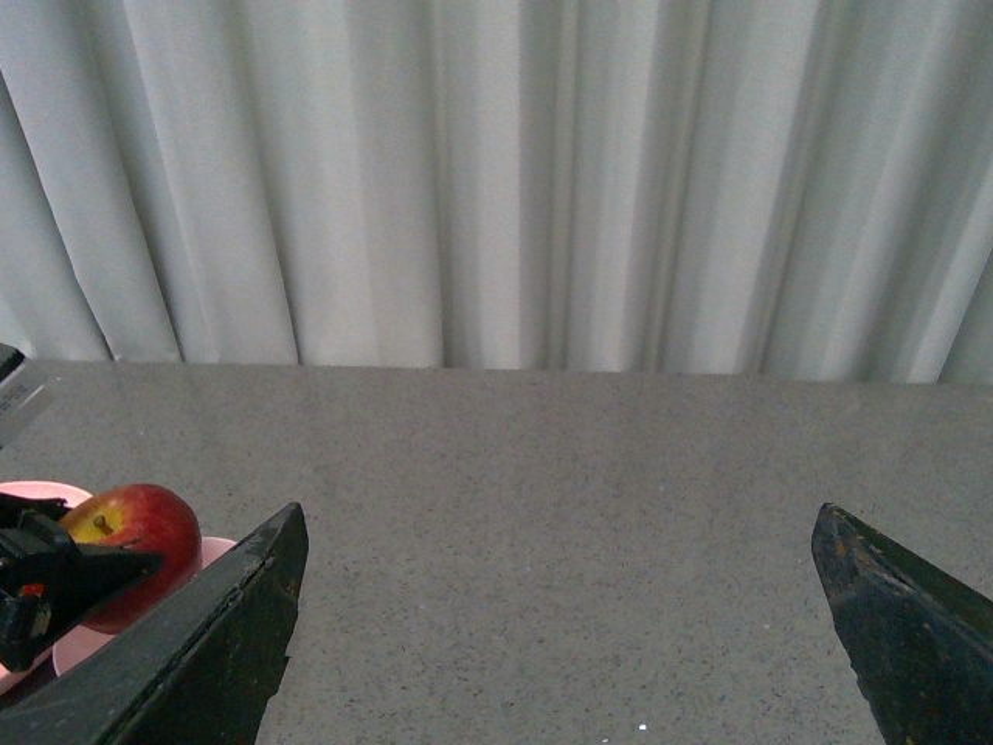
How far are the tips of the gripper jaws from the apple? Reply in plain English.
About 32.6 cm from the apple.
